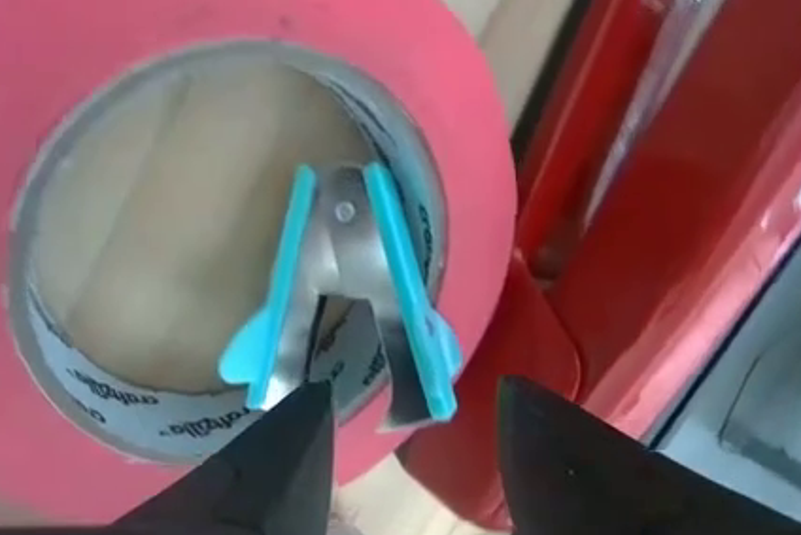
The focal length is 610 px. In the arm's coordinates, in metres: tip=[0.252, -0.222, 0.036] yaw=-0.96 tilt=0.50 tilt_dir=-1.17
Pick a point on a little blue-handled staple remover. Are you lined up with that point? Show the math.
Little blue-handled staple remover: at (344, 254)
Where the gripper would land: (410, 388)
Offset right in the image ~ -0.005 m
Offset up in the image ~ 0.021 m
Image right, in the arm's axes = (cos(yaw), sin(yaw)) = (cos(-0.96), sin(-0.96)) = (0.574, -0.819)
Image up, in the arm's axes = (-sin(yaw), cos(yaw)) = (0.819, 0.574)
Move = offset right * image right + offset up * image up = -0.005 * (0.574, -0.819) + 0.021 * (0.819, 0.574) = (0.014, 0.016) m
Target = tip + move = (0.252, -0.222) + (0.014, 0.016) = (0.266, -0.206) m
Distance to move = sqrt(0.014**2 + 0.016**2) = 0.021 m
Lined up (within 0.02 m)? 0.021 >= 0.02, so no
